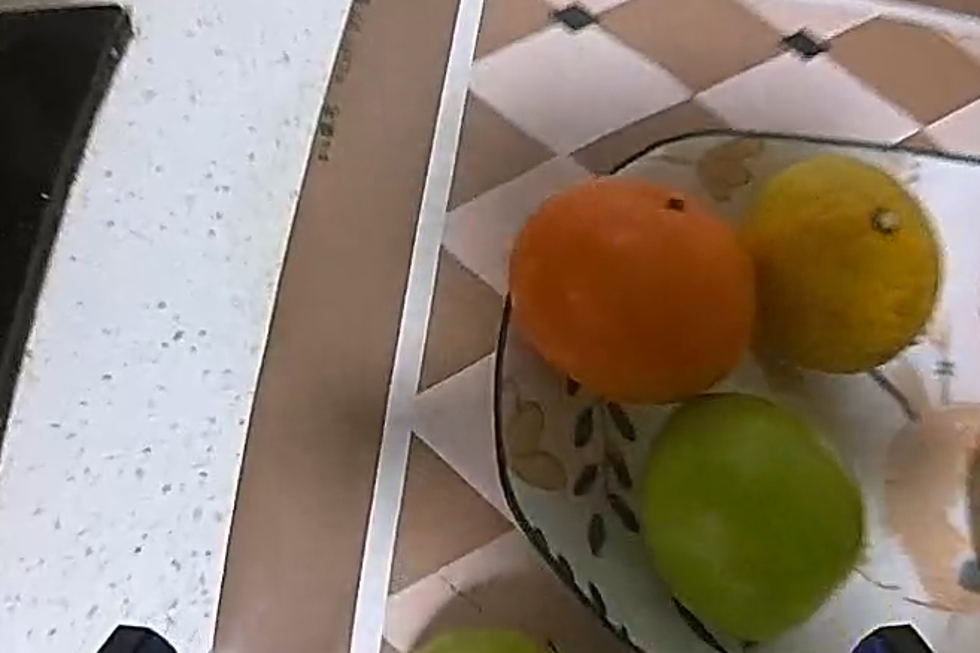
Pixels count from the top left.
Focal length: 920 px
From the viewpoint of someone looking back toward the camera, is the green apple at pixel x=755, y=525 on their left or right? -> Left.
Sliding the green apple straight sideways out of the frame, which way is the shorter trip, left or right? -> Right.
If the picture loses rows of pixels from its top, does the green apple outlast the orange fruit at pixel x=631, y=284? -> Yes.
